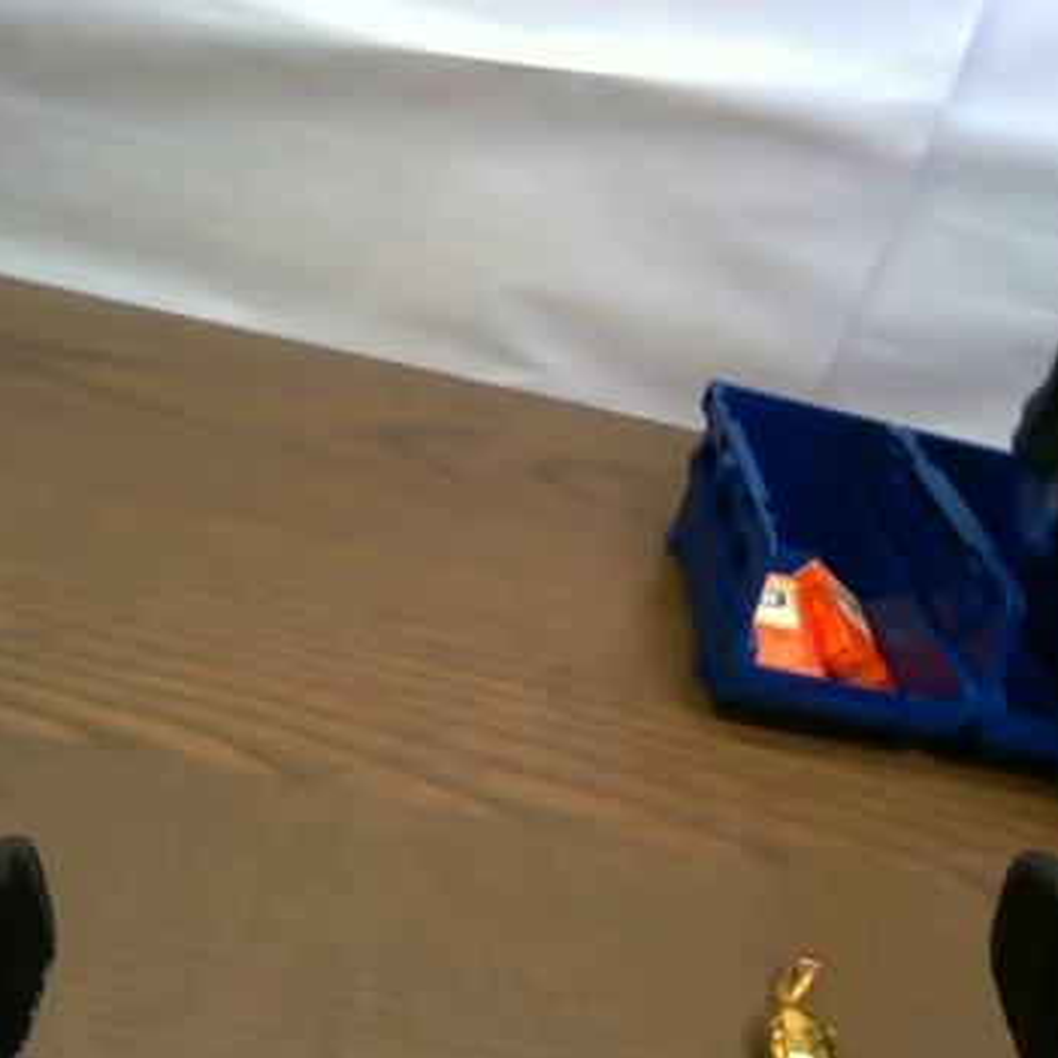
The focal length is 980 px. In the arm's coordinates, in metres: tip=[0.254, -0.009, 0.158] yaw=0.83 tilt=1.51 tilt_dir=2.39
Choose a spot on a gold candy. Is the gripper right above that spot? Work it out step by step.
Gold candy: at (802, 1044)
Spot straight below the gripper: below the image
Offset right in the image ≈ 0.114 m
Offset up in the image ≈ 0.102 m
Image right, in the arm's axes = (cos(yaw), sin(yaw)) = (cos(0.83), sin(0.83)) = (0.675, 0.738)
Image up, in the arm's axes = (-sin(yaw), cos(yaw)) = (-0.738, 0.675)
Move = offset right × image right + offset up × image up = 0.114 × (0.675, 0.738) + 0.102 × (-0.738, 0.675) = (0.002, 0.153) m
Target = tip + move = (0.254, -0.009) + (0.002, 0.153) = (0.256, 0.144) m
Length of the move = √(0.002² + 0.153²) = 0.153 m
Lined up (within 0.02 m)? 0.153 ≥ 0.02, so no
